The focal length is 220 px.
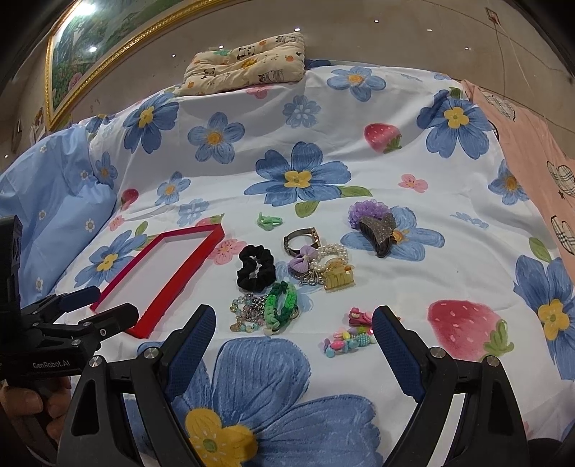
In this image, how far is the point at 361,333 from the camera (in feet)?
0.706

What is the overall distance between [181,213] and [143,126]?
382 mm

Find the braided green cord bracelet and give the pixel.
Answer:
(282, 302)

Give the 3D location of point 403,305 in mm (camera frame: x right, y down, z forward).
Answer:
(135, 71, 238)

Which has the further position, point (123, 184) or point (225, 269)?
point (123, 184)

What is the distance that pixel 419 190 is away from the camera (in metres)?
0.477

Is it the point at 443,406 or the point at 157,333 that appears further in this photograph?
the point at 157,333

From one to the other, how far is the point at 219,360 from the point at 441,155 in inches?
26.51

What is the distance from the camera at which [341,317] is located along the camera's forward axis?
0.810 feet

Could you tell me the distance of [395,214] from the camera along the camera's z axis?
16.00 inches

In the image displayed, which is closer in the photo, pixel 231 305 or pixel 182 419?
pixel 182 419

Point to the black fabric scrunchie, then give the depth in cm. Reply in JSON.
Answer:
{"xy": [256, 268], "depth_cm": 33.8}

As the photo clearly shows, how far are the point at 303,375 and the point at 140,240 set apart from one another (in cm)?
58.8

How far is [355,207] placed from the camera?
0.412 metres

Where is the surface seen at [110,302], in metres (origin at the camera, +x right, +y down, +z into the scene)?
(-0.385, 0.119, 0.340)

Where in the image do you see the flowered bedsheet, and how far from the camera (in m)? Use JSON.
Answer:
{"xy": [359, 370], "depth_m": 0.177}

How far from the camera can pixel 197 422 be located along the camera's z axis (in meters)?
0.145

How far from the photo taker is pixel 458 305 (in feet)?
0.691

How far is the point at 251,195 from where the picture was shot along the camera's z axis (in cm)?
56.6

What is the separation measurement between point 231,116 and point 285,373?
0.679 metres
